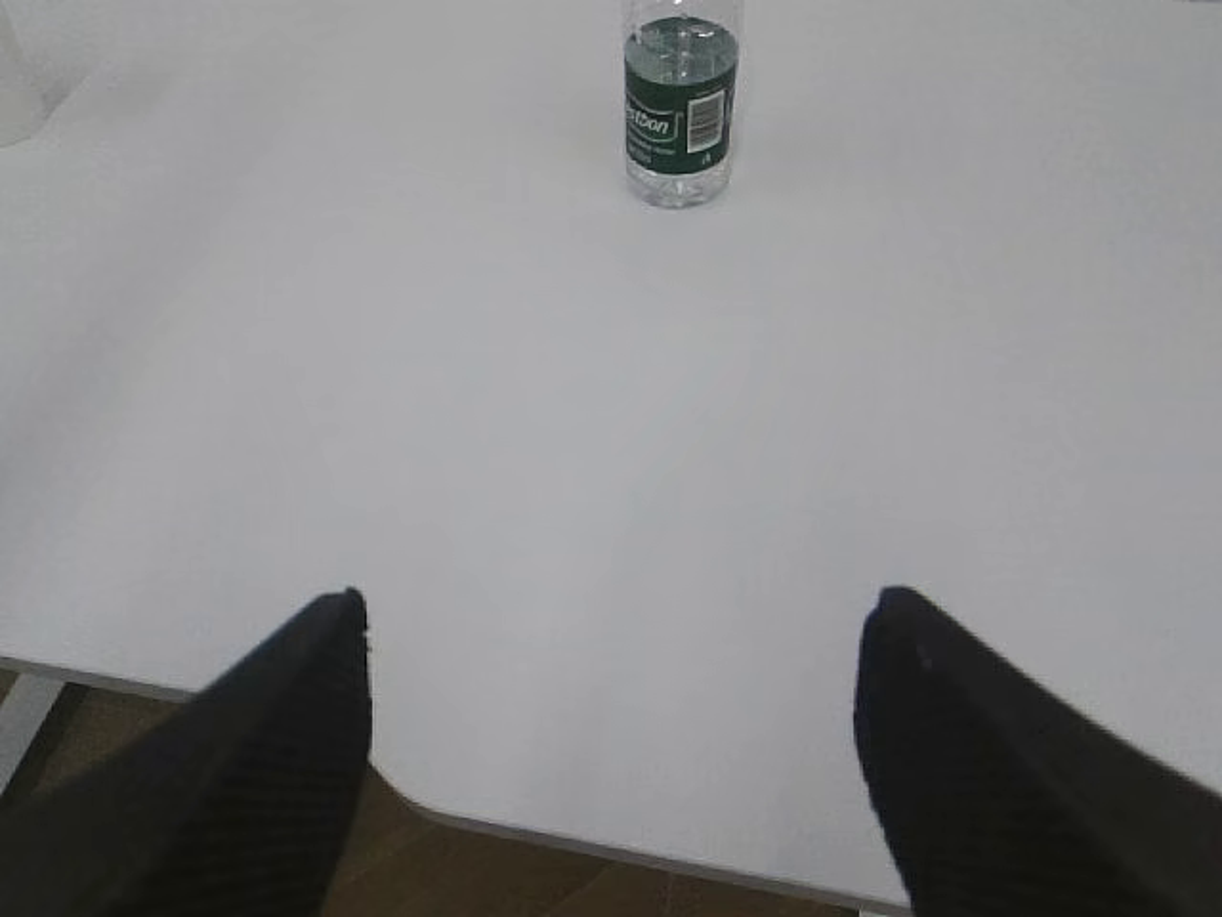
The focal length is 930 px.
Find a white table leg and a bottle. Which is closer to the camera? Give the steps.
White table leg: at (25, 726), depth ≈ 106.8 cm
Bottle: at (678, 107), depth ≈ 46.9 cm
Comparison: 46.9 < 106.8
Answer: bottle
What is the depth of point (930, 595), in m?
0.375
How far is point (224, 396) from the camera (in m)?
0.448
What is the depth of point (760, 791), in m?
0.331
